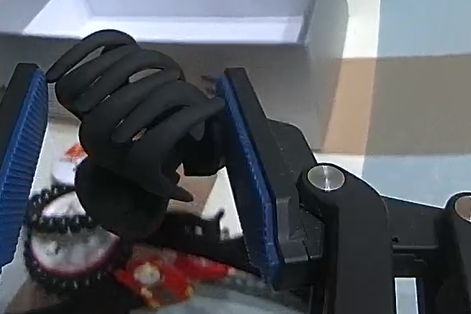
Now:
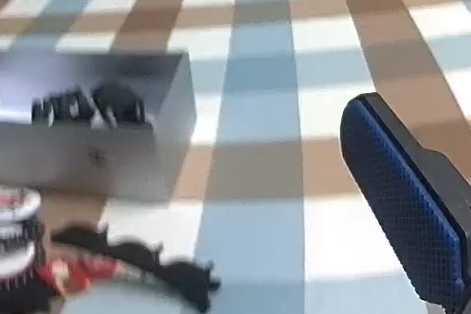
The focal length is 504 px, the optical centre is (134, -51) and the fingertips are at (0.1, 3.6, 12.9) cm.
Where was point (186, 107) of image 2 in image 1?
[337, 3]
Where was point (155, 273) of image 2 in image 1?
[291, 286]
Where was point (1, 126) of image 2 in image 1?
[92, 40]
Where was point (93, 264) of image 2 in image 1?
[197, 265]
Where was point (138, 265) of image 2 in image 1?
[265, 273]
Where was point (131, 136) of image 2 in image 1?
[271, 47]
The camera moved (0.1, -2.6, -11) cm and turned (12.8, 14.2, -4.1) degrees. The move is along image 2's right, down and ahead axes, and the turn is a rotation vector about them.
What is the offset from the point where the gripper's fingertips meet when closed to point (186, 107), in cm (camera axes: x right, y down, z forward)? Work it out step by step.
Match in image 1: (337, 3)
Lens distortion: too large to triangulate
Estimated depth ≈ 34.6 cm
Right of the camera ≈ 3.7 cm
Down from the camera ≈ 11.3 cm
From the fingertips = (right, down, depth) − fingertips = (3.7, 11.3, 34.6) − (0.1, 3.6, 12.9) = (3.6, 7.7, 21.7) cm
Between the fingers? no
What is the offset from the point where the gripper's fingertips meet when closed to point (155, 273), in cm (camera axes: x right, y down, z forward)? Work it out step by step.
Match in image 1: (291, 286)
Lens distortion: large, but it has little effect on this depth
With the camera's turn undone = (291, 286) rotated by (-12.8, -14.2, 4.1) degrees = (147, 468)
Disparity in y = 468 − 273 = 195 px
Pixels from centre = 468 − (-51) = 519 px
Depth = (focal length × move down − pixels from centre × move ahead) / disparity = (504 × (-2.6) − 519 × (-11)) / 195 = (-1310.4 − (-5709)) / 195 = 4398.6 / 195 = 22.6 cm
Right of the camera ≈ 1.1 cm
Down from the camera ≈ 17.1 cm
From the fingertips = (right, down, depth) − fingertips = (1.1, 17.1, 22.6) − (0.1, 3.6, 12.9) = (1.0, 13.5, 9.7) cm
Between the fingers? no
